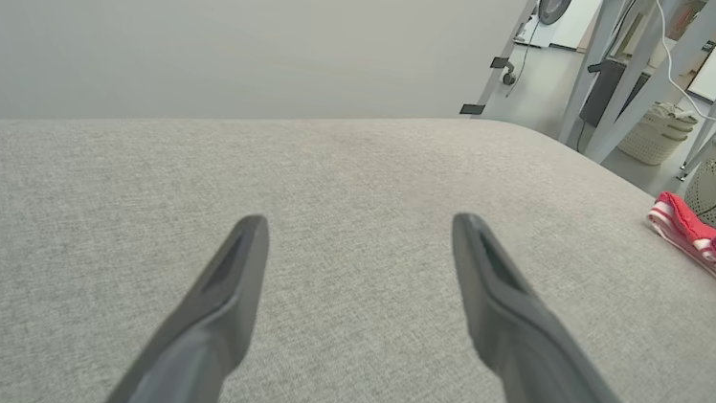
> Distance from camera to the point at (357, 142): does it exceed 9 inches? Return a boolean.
true
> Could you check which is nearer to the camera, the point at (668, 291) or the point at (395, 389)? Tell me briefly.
The nearer one is the point at (395, 389).
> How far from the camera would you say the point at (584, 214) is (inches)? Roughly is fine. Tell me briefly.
16 inches from the camera.
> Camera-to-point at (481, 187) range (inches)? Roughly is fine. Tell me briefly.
Roughly 15 inches.
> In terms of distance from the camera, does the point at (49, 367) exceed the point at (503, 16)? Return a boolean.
false
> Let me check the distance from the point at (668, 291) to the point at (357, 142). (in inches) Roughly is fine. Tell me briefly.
It's about 10 inches.
